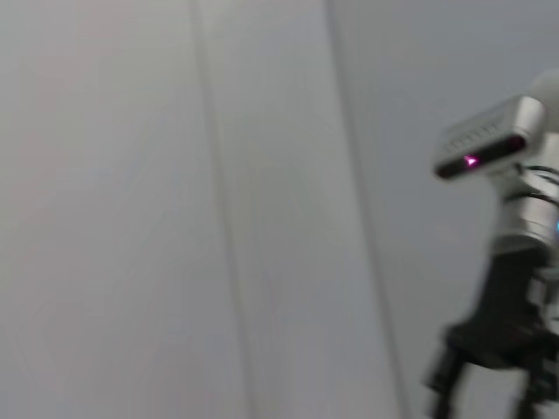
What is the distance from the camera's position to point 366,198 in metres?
0.95

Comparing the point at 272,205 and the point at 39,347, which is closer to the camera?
the point at 39,347

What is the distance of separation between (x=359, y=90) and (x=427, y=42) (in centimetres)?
14.7

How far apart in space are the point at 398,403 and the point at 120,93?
24.79 inches

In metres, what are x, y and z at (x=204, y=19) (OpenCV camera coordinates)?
(-0.088, -0.247, 0.687)

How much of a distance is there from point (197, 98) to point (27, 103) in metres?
0.22

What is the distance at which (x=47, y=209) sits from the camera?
446mm

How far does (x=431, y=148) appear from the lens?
35.68 inches

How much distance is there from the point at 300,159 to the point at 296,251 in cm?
15.2

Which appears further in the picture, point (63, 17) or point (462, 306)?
point (462, 306)

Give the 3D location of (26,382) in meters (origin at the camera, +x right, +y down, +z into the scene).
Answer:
(-0.183, 0.127, 0.399)

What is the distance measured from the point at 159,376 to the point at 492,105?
0.66m

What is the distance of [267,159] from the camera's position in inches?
28.58

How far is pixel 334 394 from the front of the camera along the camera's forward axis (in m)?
0.71

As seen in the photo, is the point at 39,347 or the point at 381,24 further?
the point at 381,24

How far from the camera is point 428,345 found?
87.1 cm

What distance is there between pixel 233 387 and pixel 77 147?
29.1cm

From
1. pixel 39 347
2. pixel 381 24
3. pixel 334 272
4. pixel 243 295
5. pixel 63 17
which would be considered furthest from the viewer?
pixel 381 24

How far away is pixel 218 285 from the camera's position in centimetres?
58.6

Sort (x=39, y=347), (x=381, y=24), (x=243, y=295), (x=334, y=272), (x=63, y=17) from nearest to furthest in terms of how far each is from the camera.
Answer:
(x=39, y=347) → (x=63, y=17) → (x=243, y=295) → (x=334, y=272) → (x=381, y=24)

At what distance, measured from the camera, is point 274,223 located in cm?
70.1

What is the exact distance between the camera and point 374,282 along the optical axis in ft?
2.91

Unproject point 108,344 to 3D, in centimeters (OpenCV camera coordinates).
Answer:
(-14.2, 11.4, 46.1)
